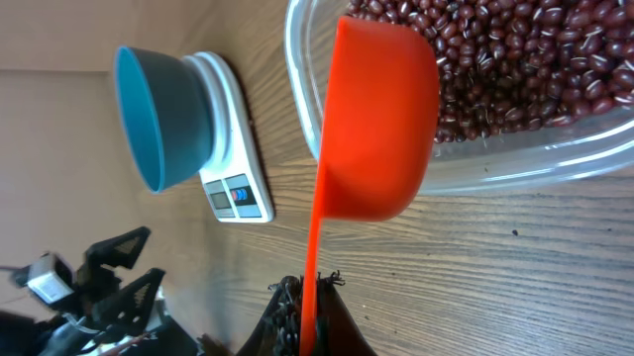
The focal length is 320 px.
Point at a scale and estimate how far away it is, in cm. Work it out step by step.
Pixel: (232, 177)
Edge pixels: (198, 52), (244, 221)
Apparent size = √((244 − 198)² + (221 − 52)²) = 175 px
True size ≈ 21.2 cm
Depth = focal length × true size / apparent size = 320 × 21.2 / 175 = 38.8 cm
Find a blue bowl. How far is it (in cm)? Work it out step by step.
Pixel: (165, 119)
Edge pixels: (143, 50), (186, 178)
Apparent size = √((186 − 143)² + (178 − 50)²) = 135 px
True size ≈ 13.9 cm
Depth = focal length × true size / apparent size = 320 × 13.9 / 135 = 32.9 cm
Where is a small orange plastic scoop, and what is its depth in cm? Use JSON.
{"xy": [381, 95], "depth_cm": 9.4}
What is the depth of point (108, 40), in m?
0.776
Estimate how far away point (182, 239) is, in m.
0.722
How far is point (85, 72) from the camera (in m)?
0.954
